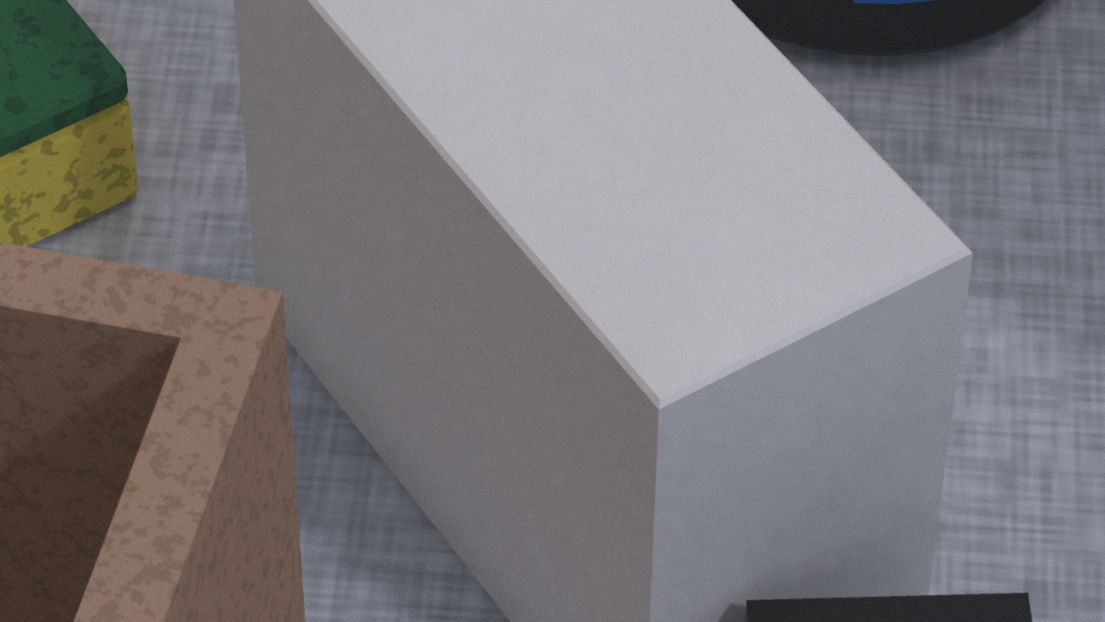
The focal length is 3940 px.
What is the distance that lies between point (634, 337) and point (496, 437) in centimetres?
6.0

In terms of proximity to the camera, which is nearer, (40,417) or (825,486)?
(40,417)

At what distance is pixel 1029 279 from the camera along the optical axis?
2.264 ft

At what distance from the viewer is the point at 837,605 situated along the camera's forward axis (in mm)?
590

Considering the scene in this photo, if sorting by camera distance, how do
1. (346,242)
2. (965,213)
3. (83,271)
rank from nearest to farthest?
(83,271) → (346,242) → (965,213)

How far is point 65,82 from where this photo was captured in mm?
677

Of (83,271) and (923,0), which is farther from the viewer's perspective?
(923,0)

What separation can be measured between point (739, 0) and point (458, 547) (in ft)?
0.43

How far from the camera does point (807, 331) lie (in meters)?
0.56

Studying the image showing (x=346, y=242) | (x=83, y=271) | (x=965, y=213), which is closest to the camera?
(x=83, y=271)

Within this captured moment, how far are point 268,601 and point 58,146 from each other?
0.909 feet

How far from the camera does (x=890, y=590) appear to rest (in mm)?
621

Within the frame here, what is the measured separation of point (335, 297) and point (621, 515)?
90 millimetres

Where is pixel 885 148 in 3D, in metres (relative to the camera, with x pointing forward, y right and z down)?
(0.711, 0.060, -0.029)

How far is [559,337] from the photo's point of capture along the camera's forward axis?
569 mm

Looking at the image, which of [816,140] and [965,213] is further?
[965,213]

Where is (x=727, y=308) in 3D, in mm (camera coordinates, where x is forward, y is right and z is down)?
(559, 25, 0)

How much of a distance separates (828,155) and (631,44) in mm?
37

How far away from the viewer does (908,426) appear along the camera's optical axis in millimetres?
590

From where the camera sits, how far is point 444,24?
23.47 inches

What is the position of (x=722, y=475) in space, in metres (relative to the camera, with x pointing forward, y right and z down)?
(0.569, 0.025, 0.024)

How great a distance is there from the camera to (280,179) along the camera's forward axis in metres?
0.65

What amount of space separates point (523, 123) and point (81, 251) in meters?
0.14
